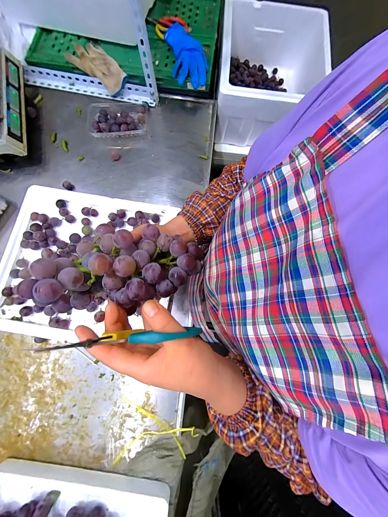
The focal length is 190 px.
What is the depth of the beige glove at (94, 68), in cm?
60.1
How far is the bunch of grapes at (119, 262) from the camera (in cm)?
25.5
